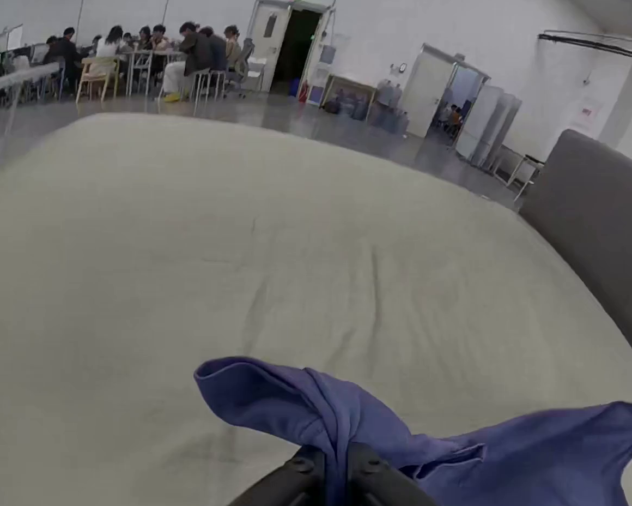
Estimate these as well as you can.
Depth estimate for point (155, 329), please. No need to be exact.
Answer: approx. 313 mm
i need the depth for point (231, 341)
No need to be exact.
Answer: approx. 326 mm
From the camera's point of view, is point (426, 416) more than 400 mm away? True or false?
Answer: false
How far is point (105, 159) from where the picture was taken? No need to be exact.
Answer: approx. 673 mm
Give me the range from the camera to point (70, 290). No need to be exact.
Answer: approx. 321 mm
